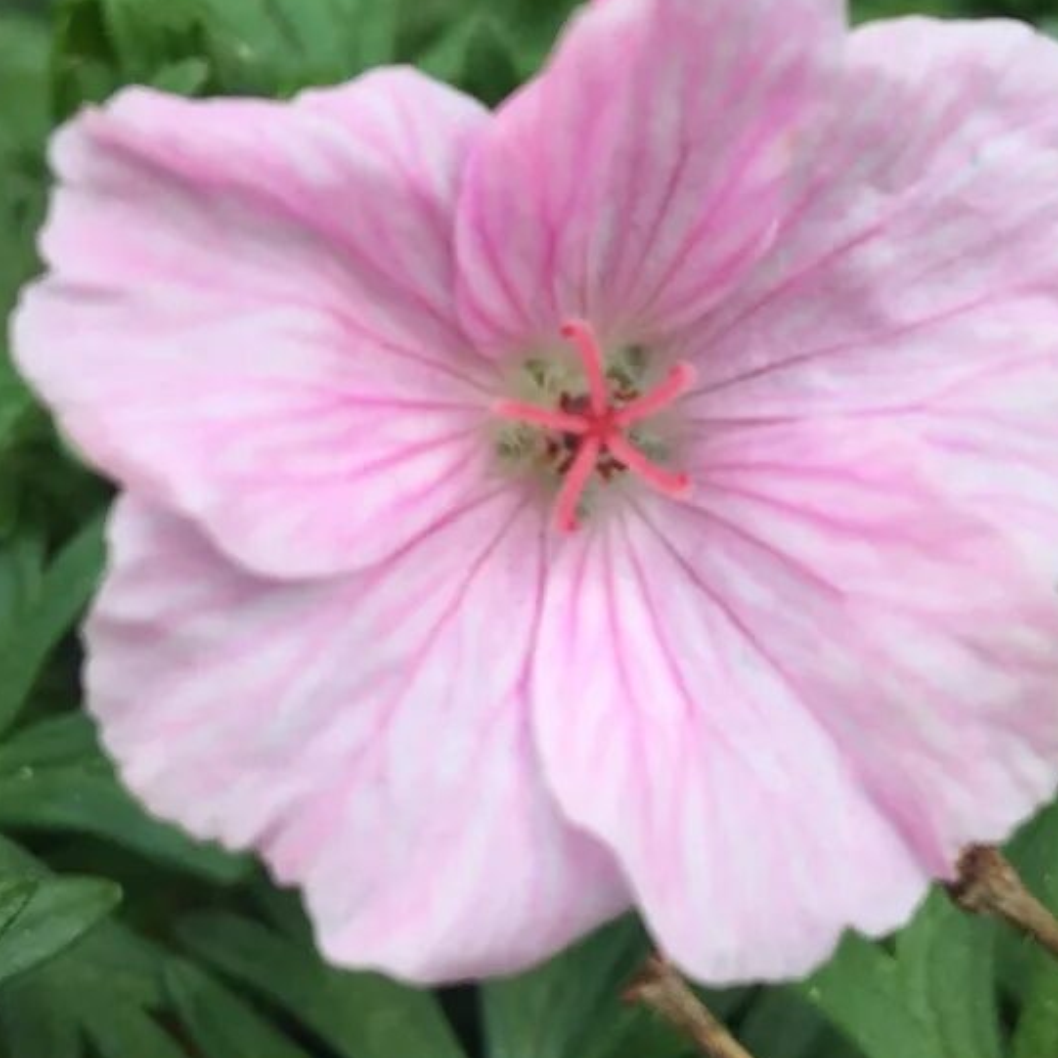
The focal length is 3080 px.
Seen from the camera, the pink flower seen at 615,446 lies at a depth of 10 centimeters.
